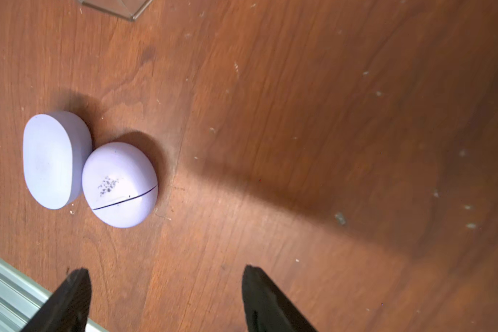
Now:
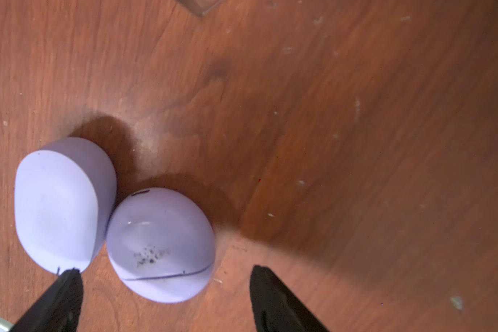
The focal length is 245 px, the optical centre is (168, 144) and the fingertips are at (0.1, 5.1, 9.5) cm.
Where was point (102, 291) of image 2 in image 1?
[89, 238]
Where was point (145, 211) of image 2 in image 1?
[106, 156]
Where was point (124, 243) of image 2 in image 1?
[91, 179]
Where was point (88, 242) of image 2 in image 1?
[67, 179]
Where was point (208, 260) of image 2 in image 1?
[147, 189]
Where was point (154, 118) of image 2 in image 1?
[112, 93]
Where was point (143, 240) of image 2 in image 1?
[103, 175]
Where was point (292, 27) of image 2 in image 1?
[187, 20]
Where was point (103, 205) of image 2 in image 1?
[77, 153]
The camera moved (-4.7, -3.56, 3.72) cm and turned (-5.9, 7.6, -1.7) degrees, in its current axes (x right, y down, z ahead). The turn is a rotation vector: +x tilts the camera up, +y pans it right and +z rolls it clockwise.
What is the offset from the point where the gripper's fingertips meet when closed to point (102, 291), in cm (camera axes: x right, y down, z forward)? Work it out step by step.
Match in image 1: (89, 238)
Lens distortion: small
Without the rotation = (89, 238) rotated by (5.9, -7.6, 1.7) degrees = (52, 211)
Shift in y = 211 - 291 = -80 px
Pixels from centre = 211 - 144 = 67 px
Depth = (focal length · move down - pixels from centre · move ahead) / shift = (245 · (-3.56) - 67 · 3.72) / (-80) = (-872.2 - 249.24) / (-80) = -1121.44 / (-80) = 14.0 cm
Right of the camera ≈ -3.8 cm
Down from the camera ≈ 7.8 cm
Offset = (right, down, depth) - fingertips = (-3.8, 7.8, 14.0) - (0.1, 5.1, 9.5) = (-3.9, 2.7, 4.5) cm
Between the fingers? no
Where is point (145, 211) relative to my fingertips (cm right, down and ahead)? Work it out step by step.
Match in image 1: (106, 156)
Lens distortion: small
Without the rotation = (106, 156) rotated by (5.9, -7.6, 1.7) degrees = (70, 128)
Shift in y = 128 - 211 = -83 px
Pixels from centre = 128 - 144 = -16 px
Depth = (focal length · move down - pixels from centre · move ahead) / shift = (245 · (-3.56) - (-16) · 3.72) / (-83) = (-872.2 - (-59.52)) / (-83) = -812.68 / (-83) = 9.8 cm
Right of the camera ≈ -0.9 cm
Down from the camera ≈ 2.5 cm
Offset = (right, down, depth) - fingertips = (-0.9, 2.5, 9.8) - (0.1, 5.1, 9.5) = (-1.0, -2.6, 0.3) cm
Between the fingers? no
